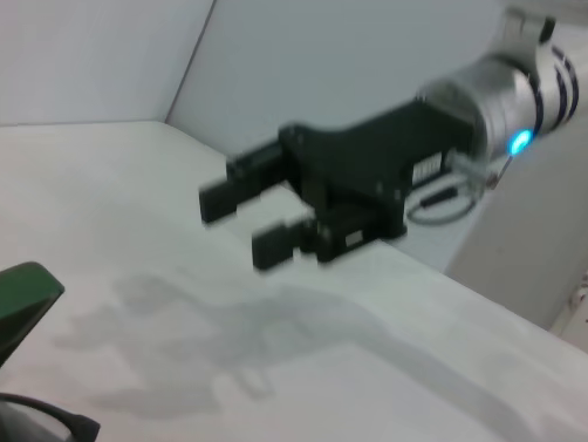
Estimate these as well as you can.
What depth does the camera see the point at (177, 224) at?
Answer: Around 59.3 centimeters
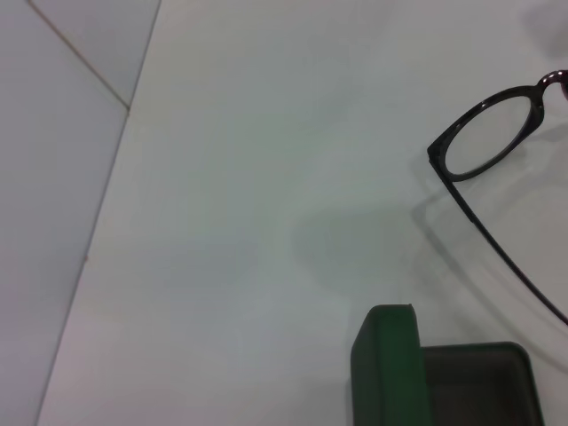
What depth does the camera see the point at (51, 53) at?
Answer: Around 38.2 centimeters
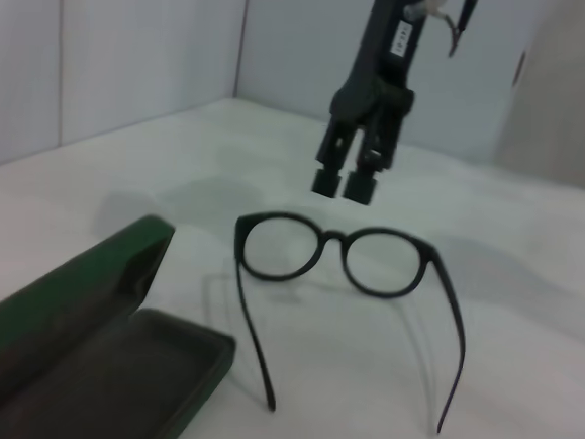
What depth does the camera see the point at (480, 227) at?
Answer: Around 63.2 centimeters
